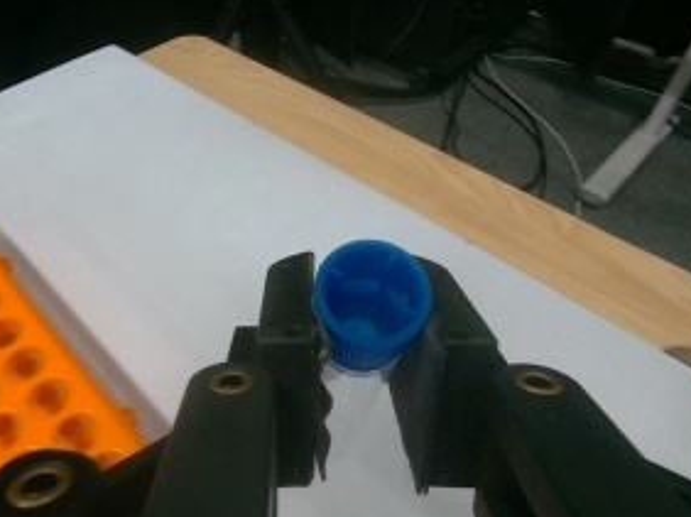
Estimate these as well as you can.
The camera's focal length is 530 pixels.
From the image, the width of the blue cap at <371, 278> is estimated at 0.7 in.
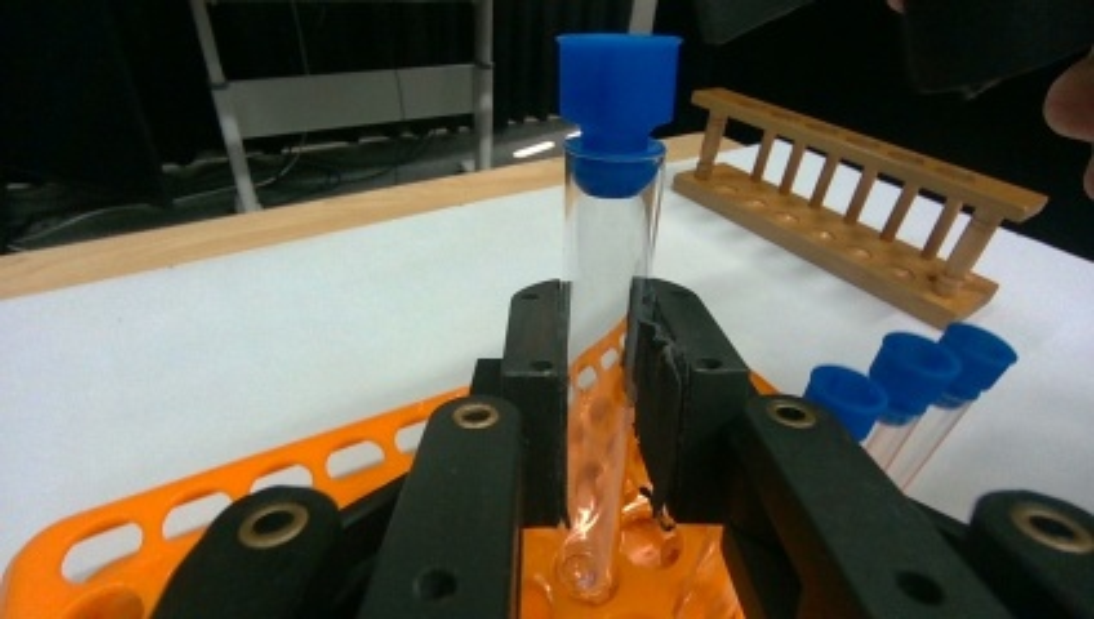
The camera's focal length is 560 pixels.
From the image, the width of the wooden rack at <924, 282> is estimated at 3.5 in.
